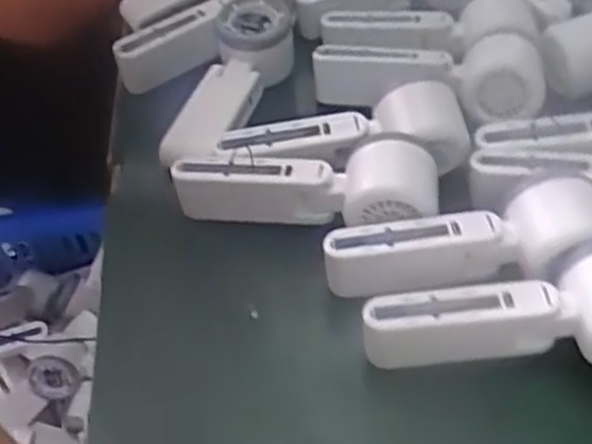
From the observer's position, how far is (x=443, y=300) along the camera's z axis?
1.303ft

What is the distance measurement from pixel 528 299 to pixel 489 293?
0.067 ft

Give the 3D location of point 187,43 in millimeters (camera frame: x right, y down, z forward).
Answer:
(-80, -133, 551)

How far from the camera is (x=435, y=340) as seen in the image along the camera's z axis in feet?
1.30

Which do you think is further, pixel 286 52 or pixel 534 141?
pixel 286 52

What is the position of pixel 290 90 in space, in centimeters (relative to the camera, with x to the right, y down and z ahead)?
(-0.5, -10.5, 59.1)

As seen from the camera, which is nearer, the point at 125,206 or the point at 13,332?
the point at 125,206

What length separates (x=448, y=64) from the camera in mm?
515

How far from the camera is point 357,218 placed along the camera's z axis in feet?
1.45

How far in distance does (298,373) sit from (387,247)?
89mm

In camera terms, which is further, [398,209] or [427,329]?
[398,209]

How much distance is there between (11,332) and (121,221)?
16.07 inches

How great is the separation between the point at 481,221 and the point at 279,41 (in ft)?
0.67

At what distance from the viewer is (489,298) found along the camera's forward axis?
1.278ft

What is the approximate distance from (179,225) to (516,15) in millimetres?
302

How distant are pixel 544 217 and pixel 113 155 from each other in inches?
11.48

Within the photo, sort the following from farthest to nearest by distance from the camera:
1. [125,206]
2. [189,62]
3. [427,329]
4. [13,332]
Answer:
[13,332]
[189,62]
[125,206]
[427,329]

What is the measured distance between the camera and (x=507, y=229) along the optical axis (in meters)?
0.43

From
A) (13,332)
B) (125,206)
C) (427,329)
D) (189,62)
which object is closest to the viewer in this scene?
(427,329)

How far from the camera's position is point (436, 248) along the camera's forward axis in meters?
0.42

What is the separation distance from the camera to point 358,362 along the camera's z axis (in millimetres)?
429

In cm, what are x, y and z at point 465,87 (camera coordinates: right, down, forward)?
(11.7, -9.3, 51.0)

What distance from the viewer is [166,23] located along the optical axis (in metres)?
0.55
